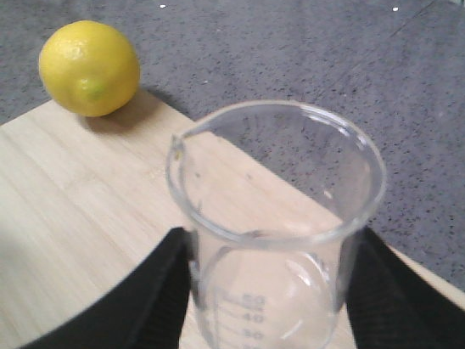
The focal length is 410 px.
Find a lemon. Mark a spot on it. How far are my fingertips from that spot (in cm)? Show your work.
Where the fingertips would meet: at (276, 257), depth ≈ 11.7 cm
Lemon: at (89, 66), depth ≈ 26.7 cm
Ahead = object depth − fingertip depth = 26.7 − 11.7 = 15.0 cm
Right of the fingertips ≈ -11.9 cm
Down from the fingertips ≈ -8.1 cm
Distance = √(ahead² + right² + down²) = √(15.0² + (-11.9)² + (-8.1)²) = 20.8 cm
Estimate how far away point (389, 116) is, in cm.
32.8
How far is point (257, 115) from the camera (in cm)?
10.2
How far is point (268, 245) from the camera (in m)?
0.069
